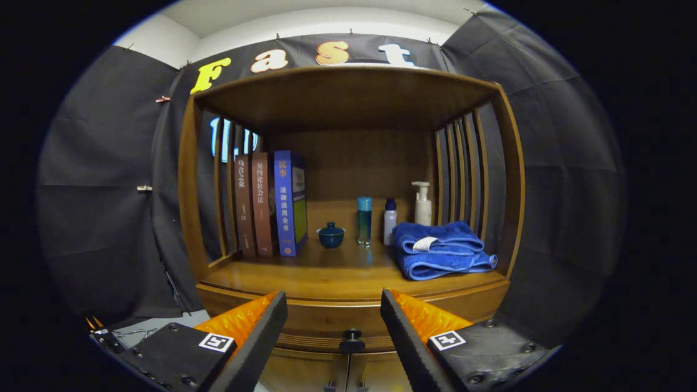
Camera-to-tall bottle at (364, 220) range? Answer in centimetres. Reply in plain English. -> In camera coordinates, the tall bottle at (364, 220) has a depth of 49.9 cm.
Compute the depth of the lidded cup at (330, 234) in camera coordinates. Answer in centimetres. Reply in plain English. -> The lidded cup at (330, 234) is at a depth of 47.7 cm.
Work out how far the pump bottle at (422, 204) is from the camera's viewpoint. Answer in centimetres. Reply in plain English. -> The range from the camera to the pump bottle at (422, 204) is 52.1 cm.
Which object has the greater depth, point (212, 74) or point (363, 309)? Reply in plain English. -> Looking at point (212, 74) and point (363, 309), the one further back is point (212, 74).
Range to the countertop at (329, 275)? Answer in centimetres. Reply in plain English. -> The distance from the camera to the countertop at (329, 275) is 32.3 cm.
What's the depth to point (364, 155)? Answer in centimetres. Reply in plain English. -> The range from the camera to point (364, 155) is 64.0 cm.
